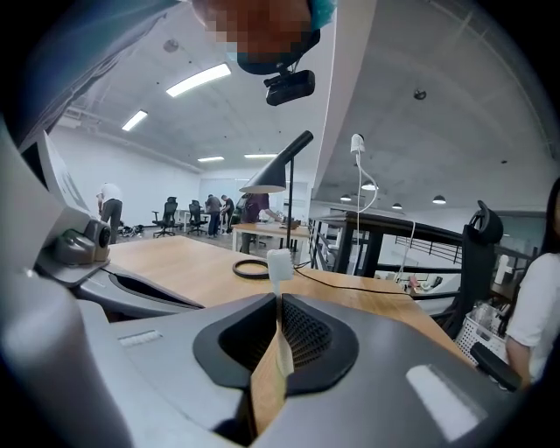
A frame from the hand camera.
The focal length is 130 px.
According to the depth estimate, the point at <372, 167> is 3.87 m from the camera.
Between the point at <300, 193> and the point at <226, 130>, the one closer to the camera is the point at <226, 130>.
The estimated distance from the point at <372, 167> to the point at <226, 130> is 4.90 m.
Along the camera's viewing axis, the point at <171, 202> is 3.01 m out.
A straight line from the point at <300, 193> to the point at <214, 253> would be 4.36 m long.
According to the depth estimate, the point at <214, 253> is 0.56 m from the camera.
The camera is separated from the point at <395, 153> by 2.83 m.
